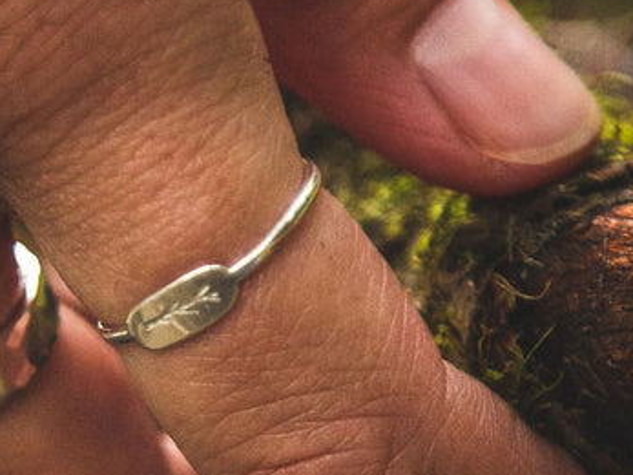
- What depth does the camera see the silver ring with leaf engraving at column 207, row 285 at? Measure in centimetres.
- about 13.1 centimetres
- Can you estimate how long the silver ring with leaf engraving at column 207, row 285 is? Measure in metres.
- about 0.017 metres
